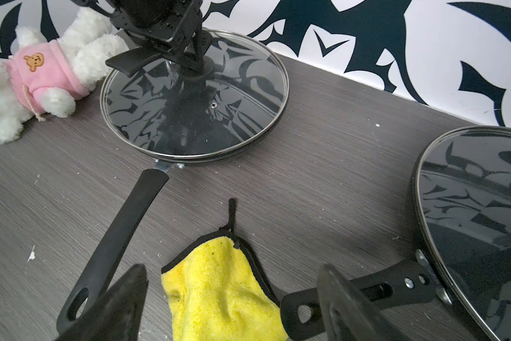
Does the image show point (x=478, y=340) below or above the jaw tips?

below

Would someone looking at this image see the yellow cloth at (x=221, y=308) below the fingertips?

yes

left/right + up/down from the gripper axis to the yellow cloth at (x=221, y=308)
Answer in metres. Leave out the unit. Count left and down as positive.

+0.019, +0.167

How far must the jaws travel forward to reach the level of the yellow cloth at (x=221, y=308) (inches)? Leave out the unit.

3.1

